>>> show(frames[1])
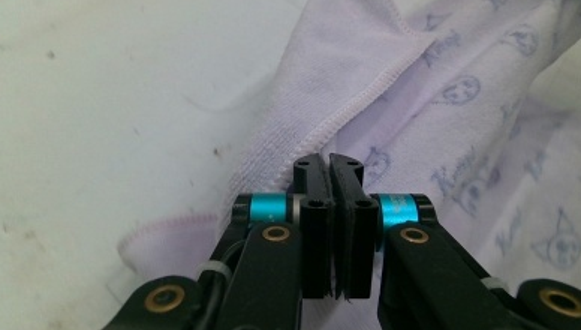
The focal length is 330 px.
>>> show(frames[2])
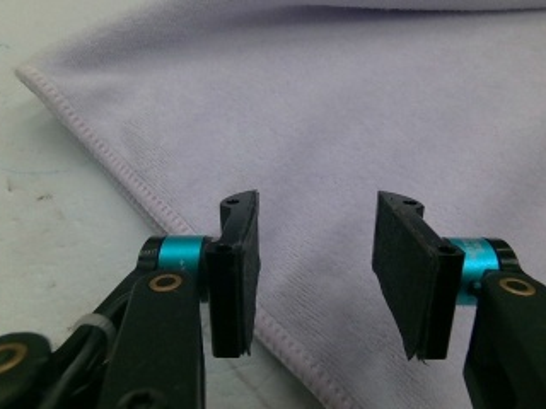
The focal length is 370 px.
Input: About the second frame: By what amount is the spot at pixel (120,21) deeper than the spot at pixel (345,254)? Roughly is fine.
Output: 4 centimeters.
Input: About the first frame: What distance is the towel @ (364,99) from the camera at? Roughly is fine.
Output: 14 centimeters.
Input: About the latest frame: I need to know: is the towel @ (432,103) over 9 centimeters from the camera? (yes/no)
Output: Yes.
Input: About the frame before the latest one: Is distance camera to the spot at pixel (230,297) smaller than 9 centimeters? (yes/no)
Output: Yes.
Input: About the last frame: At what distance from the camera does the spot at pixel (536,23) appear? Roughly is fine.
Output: 22 centimeters.
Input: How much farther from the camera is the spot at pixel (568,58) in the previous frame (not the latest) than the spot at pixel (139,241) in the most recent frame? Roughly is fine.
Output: 18 centimeters.
